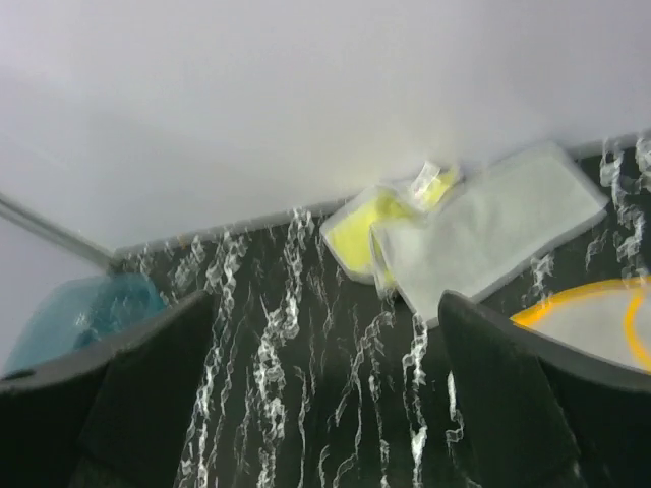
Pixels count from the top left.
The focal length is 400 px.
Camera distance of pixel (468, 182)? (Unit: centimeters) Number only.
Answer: 52.7
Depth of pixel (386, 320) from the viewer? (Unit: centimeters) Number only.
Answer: 48.8
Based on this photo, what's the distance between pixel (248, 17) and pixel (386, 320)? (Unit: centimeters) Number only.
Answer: 36.5
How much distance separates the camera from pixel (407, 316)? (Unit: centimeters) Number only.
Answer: 47.7
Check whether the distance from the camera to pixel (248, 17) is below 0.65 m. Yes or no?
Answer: yes
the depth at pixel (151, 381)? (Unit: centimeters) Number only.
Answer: 9.8
